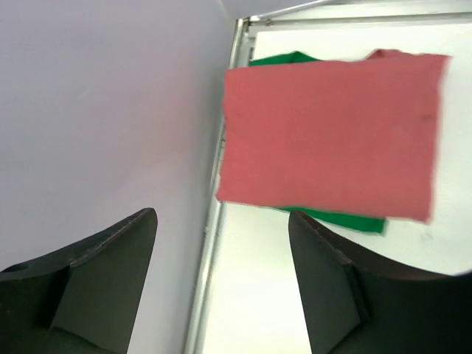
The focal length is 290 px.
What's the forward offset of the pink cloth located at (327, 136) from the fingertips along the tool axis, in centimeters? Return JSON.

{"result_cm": 19.8}

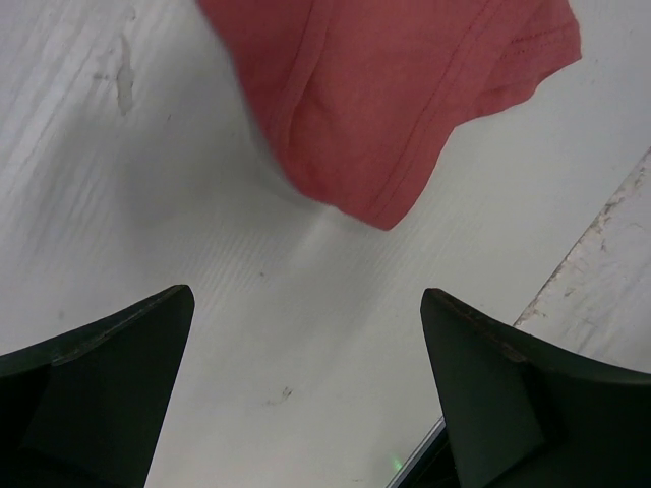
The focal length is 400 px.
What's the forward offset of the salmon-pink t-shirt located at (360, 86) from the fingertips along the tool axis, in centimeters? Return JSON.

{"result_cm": 8.7}

